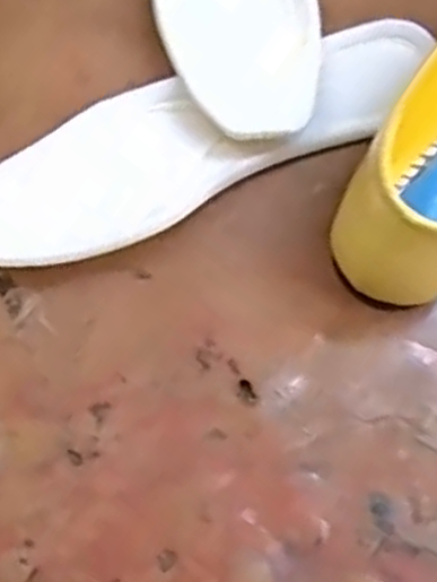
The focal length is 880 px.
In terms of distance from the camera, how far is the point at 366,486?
1.235ft

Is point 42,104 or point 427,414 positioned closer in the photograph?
point 427,414

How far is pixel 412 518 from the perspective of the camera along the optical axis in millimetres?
374

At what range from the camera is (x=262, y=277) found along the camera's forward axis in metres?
0.404

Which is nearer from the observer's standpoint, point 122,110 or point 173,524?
point 173,524

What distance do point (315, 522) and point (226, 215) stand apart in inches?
5.58

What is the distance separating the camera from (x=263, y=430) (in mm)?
381

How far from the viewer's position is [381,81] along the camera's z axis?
1.400ft

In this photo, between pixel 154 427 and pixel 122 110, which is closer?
pixel 154 427

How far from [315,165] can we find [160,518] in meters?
0.177

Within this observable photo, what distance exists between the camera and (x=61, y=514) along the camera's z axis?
364 mm

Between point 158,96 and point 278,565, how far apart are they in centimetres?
22.0

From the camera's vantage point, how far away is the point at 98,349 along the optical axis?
0.387m

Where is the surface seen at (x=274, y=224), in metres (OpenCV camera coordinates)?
(0.025, -0.031, 0.413)

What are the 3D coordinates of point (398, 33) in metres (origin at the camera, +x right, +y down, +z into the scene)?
(0.086, -0.124, 0.437)

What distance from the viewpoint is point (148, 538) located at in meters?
0.362

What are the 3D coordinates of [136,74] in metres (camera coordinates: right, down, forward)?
(-0.042, -0.109, 0.440)

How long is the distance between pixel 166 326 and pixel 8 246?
0.078 m

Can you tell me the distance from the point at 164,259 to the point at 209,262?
0.021m

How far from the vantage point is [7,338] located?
0.388 m
